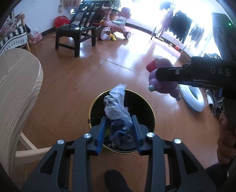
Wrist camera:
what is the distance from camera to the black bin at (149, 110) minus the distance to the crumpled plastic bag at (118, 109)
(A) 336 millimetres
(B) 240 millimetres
(B)
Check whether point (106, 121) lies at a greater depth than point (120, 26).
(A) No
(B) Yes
(A)
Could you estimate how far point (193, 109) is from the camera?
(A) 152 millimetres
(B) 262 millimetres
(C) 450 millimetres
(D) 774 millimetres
(D)
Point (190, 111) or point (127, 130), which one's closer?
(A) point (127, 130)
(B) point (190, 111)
(A)
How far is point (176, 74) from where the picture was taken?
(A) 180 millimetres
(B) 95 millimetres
(B)
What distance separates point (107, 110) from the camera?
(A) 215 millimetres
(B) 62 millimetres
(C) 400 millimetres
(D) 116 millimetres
(D)
